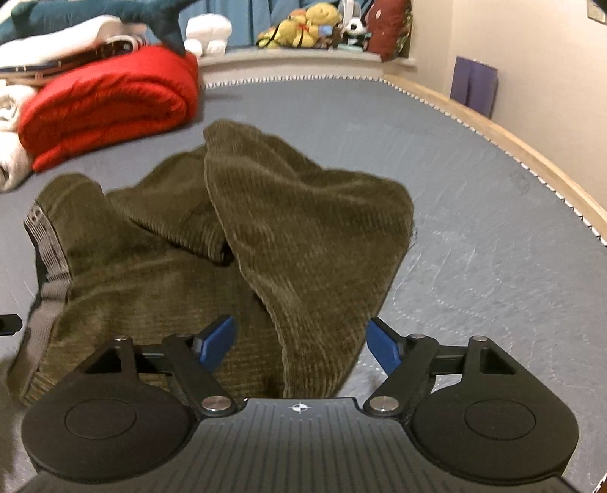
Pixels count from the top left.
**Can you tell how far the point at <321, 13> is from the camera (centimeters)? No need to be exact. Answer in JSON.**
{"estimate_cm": 100}

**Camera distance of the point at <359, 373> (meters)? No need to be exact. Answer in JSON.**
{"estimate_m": 0.23}

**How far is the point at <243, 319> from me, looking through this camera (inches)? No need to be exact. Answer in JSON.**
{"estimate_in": 10}

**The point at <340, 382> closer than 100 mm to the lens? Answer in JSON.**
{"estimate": false}

